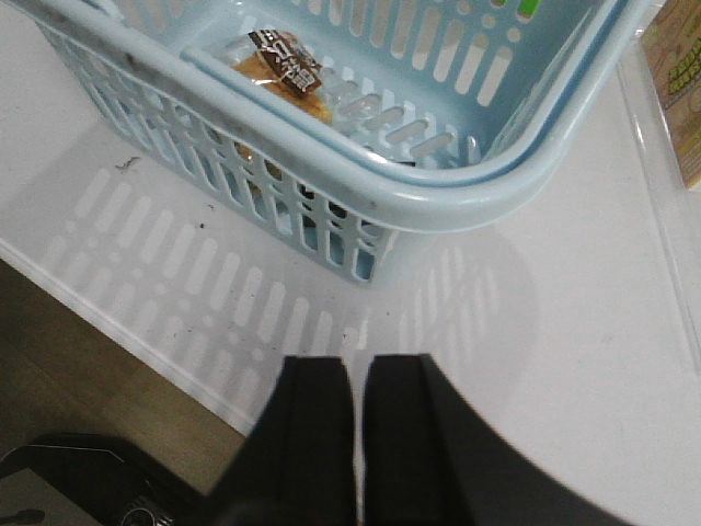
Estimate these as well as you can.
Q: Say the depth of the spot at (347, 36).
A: Roughly 43.3 centimetres
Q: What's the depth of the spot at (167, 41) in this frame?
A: Roughly 42.4 centimetres
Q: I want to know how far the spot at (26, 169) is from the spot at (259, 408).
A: Roughly 24.0 centimetres
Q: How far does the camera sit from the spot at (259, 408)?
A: Roughly 33.5 centimetres
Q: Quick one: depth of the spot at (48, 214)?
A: Roughly 37.6 centimetres
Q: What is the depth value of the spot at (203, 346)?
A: Roughly 34.7 centimetres
